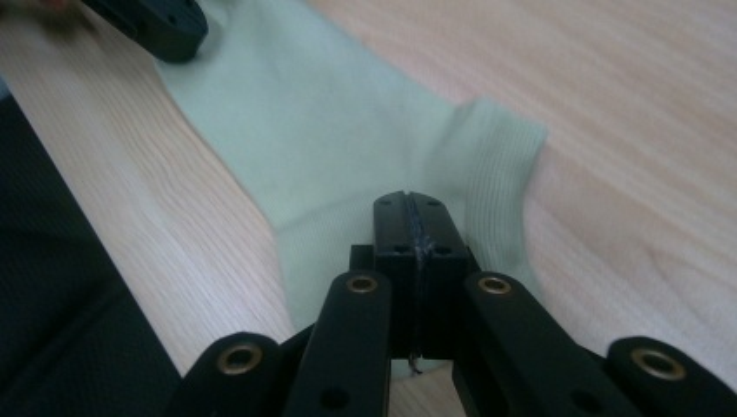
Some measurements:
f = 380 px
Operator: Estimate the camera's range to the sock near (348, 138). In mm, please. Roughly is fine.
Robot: 132 millimetres
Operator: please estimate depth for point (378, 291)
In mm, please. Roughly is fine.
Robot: 71 millimetres
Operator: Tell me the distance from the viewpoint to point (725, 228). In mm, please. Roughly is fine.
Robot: 115 millimetres
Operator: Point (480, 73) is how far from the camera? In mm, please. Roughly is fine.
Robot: 146 millimetres
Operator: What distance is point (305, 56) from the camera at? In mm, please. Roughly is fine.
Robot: 153 millimetres
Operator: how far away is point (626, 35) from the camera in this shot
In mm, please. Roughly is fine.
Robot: 147 millimetres
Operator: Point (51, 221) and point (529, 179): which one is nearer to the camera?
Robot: Point (529, 179)
